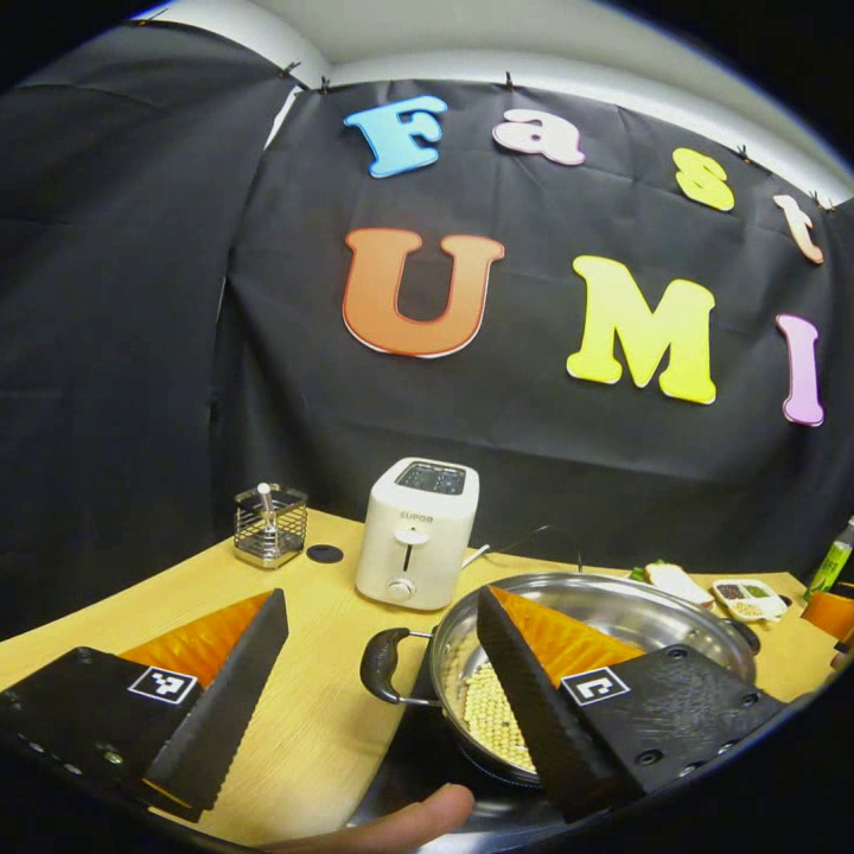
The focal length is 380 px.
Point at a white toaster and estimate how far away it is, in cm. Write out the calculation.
Pixel: (425, 494)
Opposite edges: (365, 522), (468, 543)
Size in pixels = sqrt((468 - 365)**2 + (543 - 522)**2) = 105 px
True size ~ 10.6 cm
Distance from the camera = focal length * true size / size in pixels = 380 * 10.6 / 105 = 38.4 cm
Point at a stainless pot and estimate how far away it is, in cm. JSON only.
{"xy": [619, 606], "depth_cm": 28.8}
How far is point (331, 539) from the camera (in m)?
0.533
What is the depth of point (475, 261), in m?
0.636
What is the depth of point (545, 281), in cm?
62.2
